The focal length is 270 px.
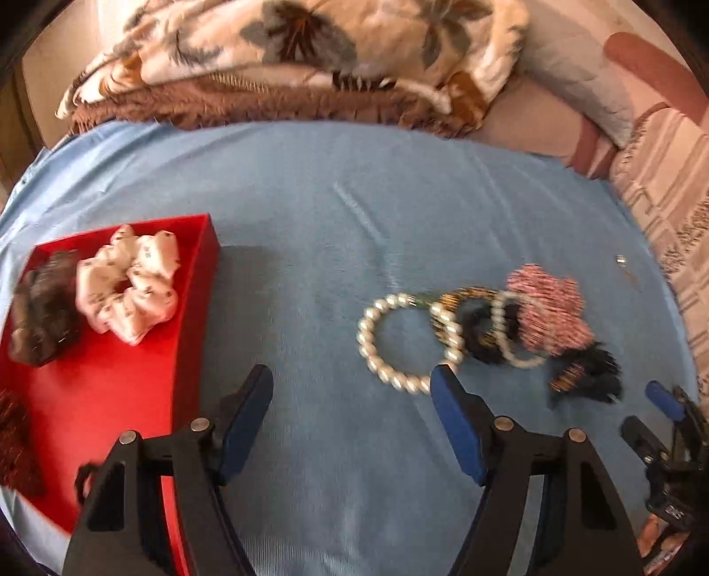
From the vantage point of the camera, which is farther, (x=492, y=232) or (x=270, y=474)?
(x=492, y=232)

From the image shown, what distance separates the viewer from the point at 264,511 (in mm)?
111

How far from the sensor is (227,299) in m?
0.17

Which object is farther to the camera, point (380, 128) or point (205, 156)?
point (380, 128)

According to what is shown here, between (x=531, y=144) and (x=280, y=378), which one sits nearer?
(x=280, y=378)

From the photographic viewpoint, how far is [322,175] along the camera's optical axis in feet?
0.81

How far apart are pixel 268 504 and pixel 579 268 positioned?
14.42 inches

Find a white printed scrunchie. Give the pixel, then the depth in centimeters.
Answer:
(129, 284), 14.0 centimeters

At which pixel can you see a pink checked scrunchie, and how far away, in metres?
[550,306], 0.173 metres

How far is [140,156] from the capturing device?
0.25 meters

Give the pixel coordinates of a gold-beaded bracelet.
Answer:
(461, 295)

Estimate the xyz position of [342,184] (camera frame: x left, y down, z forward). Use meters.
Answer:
(0.009, -0.108, 0.244)

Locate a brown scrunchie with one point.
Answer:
[44, 310]

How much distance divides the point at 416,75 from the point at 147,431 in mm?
474

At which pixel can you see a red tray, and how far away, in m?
(133, 399), 0.124 m

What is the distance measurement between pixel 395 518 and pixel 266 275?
0.587 ft

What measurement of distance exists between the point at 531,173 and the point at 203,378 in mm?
480

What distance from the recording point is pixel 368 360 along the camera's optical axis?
0.533ft

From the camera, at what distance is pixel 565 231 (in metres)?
0.26

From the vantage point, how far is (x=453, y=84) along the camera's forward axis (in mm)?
293

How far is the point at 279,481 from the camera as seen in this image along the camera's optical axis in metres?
0.12

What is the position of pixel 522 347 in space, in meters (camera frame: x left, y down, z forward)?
(-0.131, 0.038, 0.179)

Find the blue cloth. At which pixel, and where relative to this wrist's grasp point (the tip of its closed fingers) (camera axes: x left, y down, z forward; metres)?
(310, 222), offset (0.033, -0.096, 0.084)
